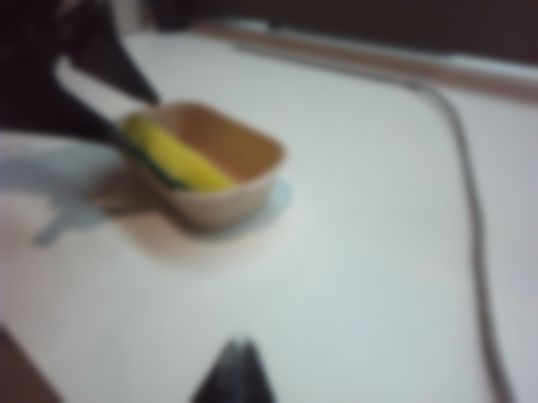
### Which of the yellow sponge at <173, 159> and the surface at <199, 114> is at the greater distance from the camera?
surface at <199, 114>

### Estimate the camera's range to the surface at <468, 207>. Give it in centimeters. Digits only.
34.0

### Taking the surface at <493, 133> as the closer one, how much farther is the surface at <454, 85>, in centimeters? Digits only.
12.2

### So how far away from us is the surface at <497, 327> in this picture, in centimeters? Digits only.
24.1

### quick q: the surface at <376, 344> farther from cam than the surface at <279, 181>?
No

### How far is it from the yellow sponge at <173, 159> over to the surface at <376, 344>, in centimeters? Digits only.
21.5

